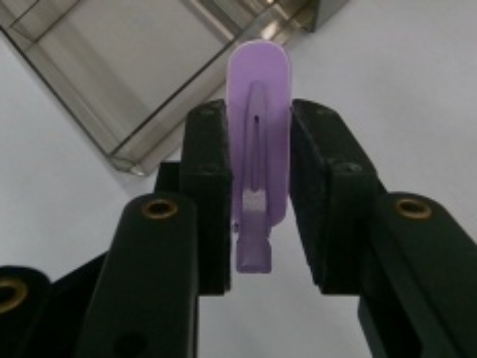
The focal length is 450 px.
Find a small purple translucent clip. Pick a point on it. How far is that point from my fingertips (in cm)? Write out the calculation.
Where the fingertips would meet: pixel (258, 141), depth: about 11.2 cm
Small purple translucent clip: pixel (258, 68), depth: about 9.3 cm
Ahead = object depth - fingertip depth = 9.3 - 11.2 = -1.9 cm
Right of the fingertips: about -0.2 cm
Down from the fingertips: about -1.6 cm
Distance = sqrt(ahead^2 + right^2 + down^2) = sqrt((-1.9)^2 + (-0.2)^2 + (-1.6)^2) = 2.5 cm
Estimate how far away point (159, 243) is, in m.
0.063
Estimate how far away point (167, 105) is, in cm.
15.1
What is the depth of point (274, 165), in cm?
9.6
